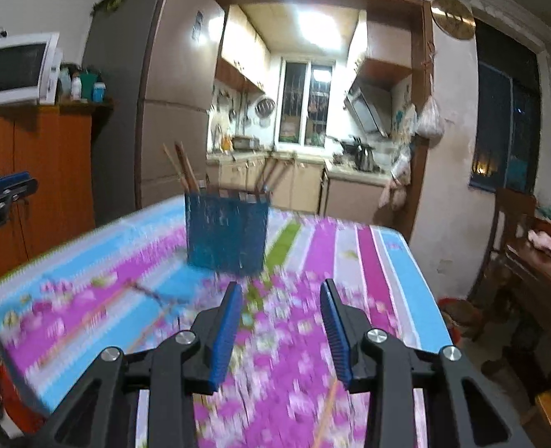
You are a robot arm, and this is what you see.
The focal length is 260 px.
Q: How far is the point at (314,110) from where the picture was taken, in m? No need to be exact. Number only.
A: 3.5
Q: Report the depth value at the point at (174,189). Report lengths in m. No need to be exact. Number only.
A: 1.2
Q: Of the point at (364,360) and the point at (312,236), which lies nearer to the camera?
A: point at (364,360)
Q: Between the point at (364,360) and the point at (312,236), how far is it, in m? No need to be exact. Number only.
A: 0.6
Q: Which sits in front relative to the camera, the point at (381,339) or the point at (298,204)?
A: point at (381,339)
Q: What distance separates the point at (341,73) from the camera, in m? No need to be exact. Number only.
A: 3.2
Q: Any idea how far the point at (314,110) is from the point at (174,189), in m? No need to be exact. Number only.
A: 2.9
